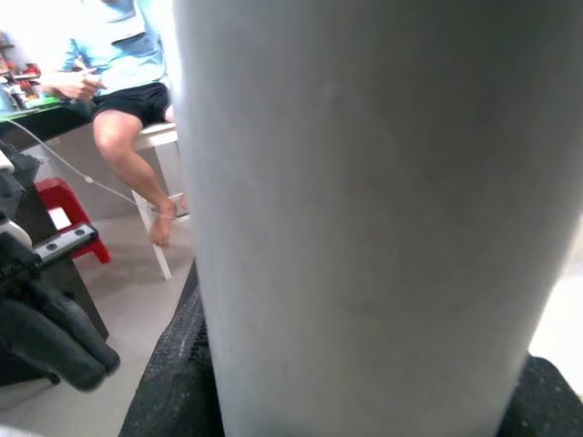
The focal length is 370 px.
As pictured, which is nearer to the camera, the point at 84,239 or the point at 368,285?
the point at 368,285

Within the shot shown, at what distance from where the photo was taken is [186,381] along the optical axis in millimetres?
61

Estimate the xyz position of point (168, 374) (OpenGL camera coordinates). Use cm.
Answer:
(-2.0, -2.7, -6.2)

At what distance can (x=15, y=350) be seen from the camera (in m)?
0.204

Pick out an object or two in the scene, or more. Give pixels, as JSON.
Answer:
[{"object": "red stool", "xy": [72, 217]}, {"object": "seated person", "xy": [118, 81]}]

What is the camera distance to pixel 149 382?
6.1 cm

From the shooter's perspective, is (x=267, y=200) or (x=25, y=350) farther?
(x=25, y=350)

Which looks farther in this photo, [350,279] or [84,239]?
[84,239]

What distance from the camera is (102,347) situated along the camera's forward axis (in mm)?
225

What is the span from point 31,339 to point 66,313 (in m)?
0.021

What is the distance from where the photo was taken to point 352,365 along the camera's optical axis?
0.190 ft

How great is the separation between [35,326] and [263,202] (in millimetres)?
218

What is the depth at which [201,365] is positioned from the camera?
0.064m

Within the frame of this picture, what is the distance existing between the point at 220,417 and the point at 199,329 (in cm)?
1.6

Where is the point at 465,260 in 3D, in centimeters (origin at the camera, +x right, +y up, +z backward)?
(2.4, -0.6, -5.1)

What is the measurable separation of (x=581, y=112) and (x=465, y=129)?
0.60 inches

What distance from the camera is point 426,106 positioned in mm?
44

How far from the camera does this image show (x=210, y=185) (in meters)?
0.056
